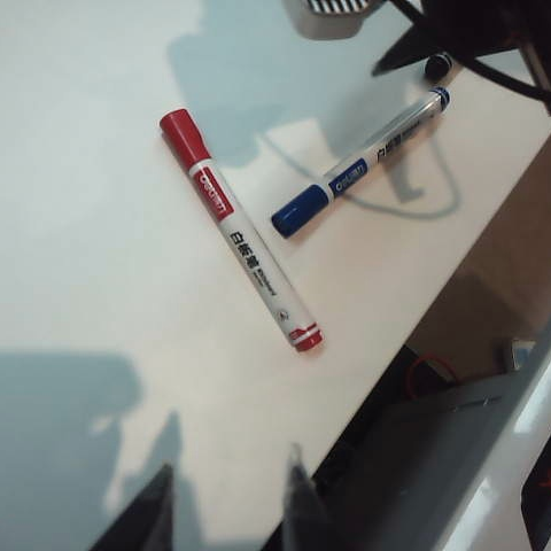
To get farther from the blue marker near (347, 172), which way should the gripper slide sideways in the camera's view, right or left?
Left.
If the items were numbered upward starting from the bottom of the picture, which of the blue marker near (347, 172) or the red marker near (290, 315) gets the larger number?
The blue marker.
